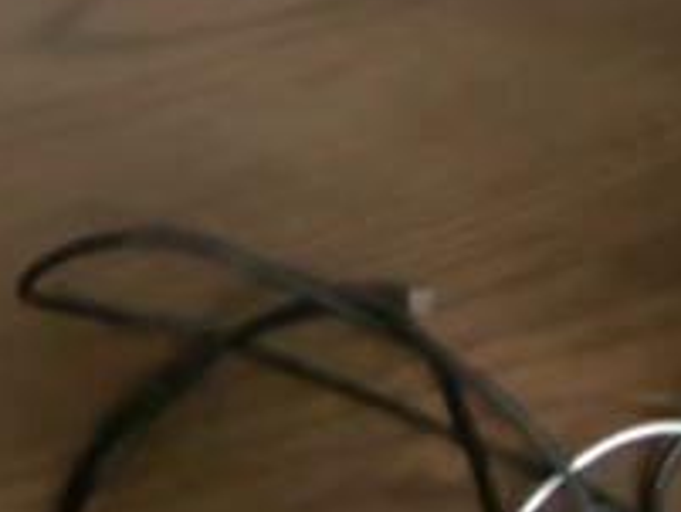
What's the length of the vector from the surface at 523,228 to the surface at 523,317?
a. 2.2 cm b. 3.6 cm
b. 3.6 cm
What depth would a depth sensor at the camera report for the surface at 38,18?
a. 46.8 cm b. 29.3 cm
a. 46.8 cm
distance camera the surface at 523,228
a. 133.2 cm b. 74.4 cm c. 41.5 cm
c. 41.5 cm
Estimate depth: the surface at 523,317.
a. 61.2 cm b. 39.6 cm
b. 39.6 cm
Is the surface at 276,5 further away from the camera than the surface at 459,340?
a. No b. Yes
b. Yes
